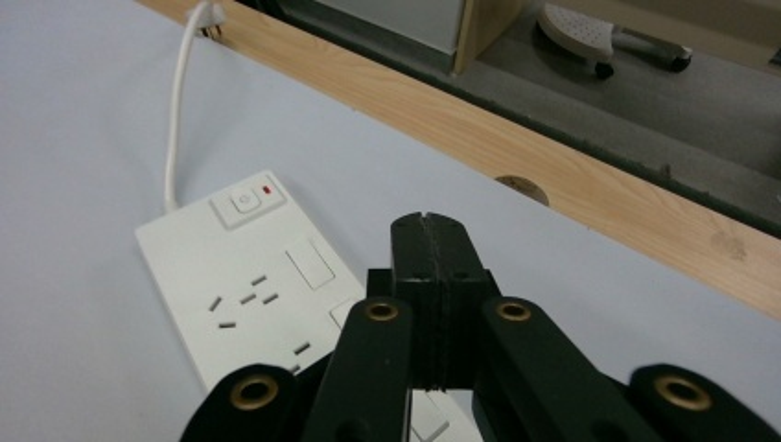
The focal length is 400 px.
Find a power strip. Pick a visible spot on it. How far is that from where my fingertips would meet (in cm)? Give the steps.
Where the fingertips would meet: at (421, 251), depth ≈ 11.2 cm
Power strip: at (258, 286), depth ≈ 20.3 cm
Ahead = object depth - fingertip depth = 20.3 - 11.2 = 9.1 cm
Right of the fingertips ≈ -7.5 cm
Down from the fingertips ≈ 2.4 cm
Total distance = √(ahead² + right² + down²) = √(9.1² + (-7.5)² + 2.4²) = 12.0 cm
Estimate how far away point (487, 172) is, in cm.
32.7
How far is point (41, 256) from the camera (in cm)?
23.4
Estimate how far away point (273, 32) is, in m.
0.438
